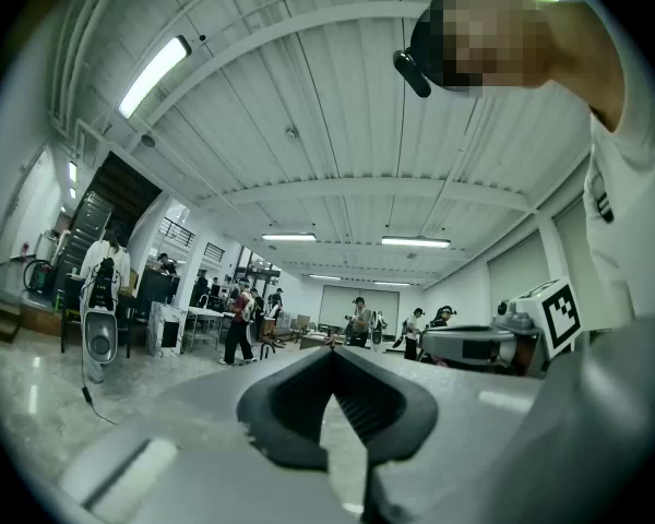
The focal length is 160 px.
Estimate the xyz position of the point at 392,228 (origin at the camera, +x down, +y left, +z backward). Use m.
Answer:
(-0.607, -1.181, -2.844)

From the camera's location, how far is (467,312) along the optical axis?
2864 millimetres

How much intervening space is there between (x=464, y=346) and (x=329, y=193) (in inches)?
82.08

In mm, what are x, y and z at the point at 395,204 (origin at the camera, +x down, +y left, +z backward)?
(-837, -993, -2224)

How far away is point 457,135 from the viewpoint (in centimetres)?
106.9

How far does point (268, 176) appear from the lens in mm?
2055

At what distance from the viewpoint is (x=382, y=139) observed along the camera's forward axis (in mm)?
1353

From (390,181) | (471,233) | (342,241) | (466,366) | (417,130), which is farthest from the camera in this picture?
(342,241)

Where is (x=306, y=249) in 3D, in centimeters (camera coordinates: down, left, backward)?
(-31.1, 52.6, -403.3)

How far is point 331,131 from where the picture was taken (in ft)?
4.48

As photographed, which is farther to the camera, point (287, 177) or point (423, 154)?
point (287, 177)

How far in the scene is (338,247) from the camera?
3.71 m

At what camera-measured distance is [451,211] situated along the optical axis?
2023mm

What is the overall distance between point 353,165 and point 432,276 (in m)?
4.20

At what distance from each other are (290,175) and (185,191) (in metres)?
2.15

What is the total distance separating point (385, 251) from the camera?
133.46 inches

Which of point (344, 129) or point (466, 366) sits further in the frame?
point (344, 129)

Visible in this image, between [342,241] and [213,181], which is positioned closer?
[213,181]

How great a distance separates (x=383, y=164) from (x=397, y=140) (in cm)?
33.5

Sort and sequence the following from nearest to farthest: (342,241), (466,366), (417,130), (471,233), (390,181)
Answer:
(466,366), (417,130), (390,181), (471,233), (342,241)

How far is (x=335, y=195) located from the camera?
229.1 centimetres

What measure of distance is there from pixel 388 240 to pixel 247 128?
2.45 meters

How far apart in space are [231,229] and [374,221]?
10.670 feet
